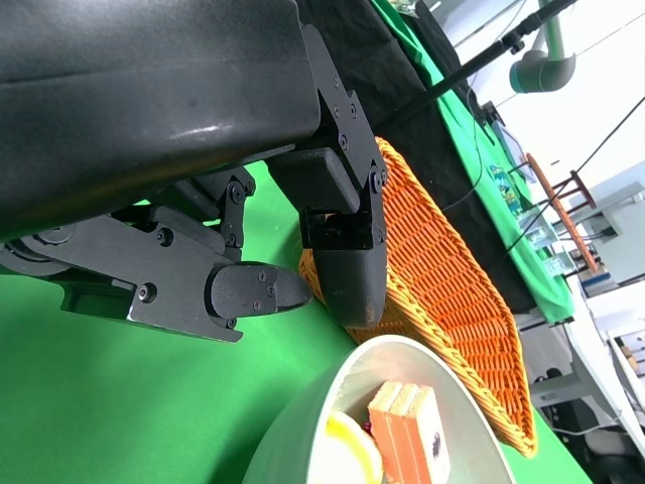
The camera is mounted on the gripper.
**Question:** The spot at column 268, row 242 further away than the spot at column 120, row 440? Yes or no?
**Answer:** Yes.

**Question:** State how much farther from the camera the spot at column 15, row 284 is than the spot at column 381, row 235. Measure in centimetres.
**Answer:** 4.6

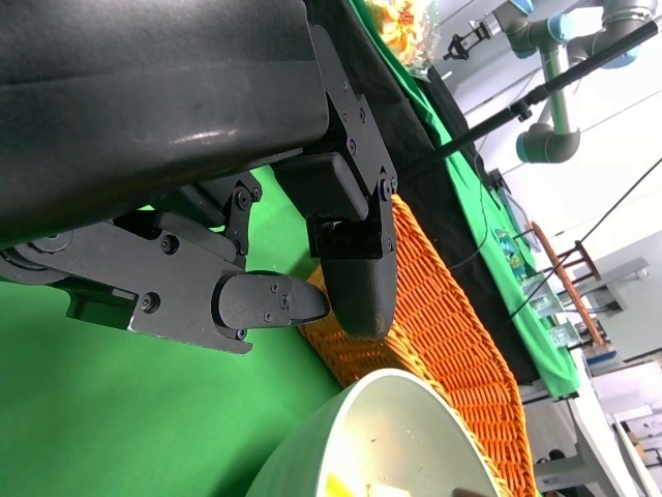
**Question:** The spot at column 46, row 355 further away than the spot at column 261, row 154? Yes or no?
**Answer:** Yes.

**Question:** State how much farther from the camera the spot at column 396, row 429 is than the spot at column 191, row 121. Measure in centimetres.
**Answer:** 20.2

